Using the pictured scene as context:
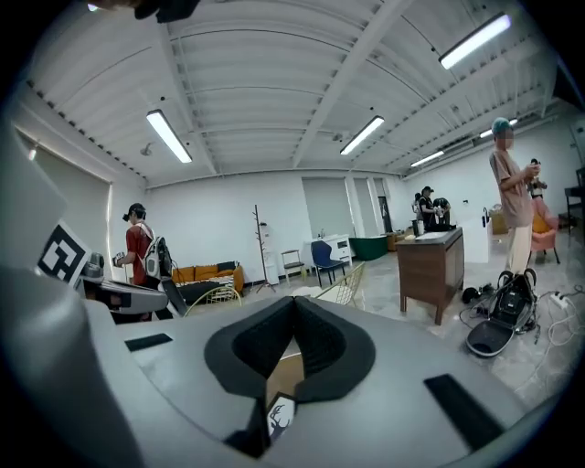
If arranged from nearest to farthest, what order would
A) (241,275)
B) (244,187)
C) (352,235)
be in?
(241,275), (244,187), (352,235)

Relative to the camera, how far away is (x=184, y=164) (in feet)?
7.674

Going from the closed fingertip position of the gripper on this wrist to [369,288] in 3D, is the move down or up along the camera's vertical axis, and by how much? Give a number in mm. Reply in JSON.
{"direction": "down", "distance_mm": 847}

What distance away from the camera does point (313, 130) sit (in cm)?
199.4

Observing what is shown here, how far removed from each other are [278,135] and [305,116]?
0.623 meters

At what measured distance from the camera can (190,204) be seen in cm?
274.1

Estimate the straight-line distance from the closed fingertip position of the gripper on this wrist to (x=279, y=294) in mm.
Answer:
2451

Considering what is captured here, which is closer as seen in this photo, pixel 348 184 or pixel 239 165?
pixel 239 165

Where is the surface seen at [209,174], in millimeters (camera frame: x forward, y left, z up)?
(2756, 1931, 1228)

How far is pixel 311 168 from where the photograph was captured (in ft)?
11.122

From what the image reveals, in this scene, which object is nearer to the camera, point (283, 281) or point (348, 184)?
point (283, 281)

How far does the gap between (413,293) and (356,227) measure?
2996mm

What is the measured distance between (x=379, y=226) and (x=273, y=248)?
3.360 m

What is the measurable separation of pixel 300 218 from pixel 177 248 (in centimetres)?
298.2

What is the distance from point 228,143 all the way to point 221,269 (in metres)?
2.526

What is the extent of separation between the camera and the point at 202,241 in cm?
273.5

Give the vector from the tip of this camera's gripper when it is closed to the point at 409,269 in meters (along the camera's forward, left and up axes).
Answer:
(0.917, -1.061, -0.328)

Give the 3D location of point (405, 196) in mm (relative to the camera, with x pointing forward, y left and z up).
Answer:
(4151, -4032, 1116)

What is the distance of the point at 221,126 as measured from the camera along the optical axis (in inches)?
67.20

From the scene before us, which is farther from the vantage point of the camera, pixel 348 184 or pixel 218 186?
pixel 348 184

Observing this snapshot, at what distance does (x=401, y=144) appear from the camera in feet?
8.726

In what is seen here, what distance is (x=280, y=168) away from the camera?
317.4cm

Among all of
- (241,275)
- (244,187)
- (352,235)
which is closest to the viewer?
(241,275)

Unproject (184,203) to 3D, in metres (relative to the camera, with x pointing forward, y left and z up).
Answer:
(2.700, 2.569, 0.569)

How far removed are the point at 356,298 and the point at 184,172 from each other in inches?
164.18

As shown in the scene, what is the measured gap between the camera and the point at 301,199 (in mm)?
3434

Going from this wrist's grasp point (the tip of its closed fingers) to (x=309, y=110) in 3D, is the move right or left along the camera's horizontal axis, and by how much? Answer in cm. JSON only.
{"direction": "right", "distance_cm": 24.1}
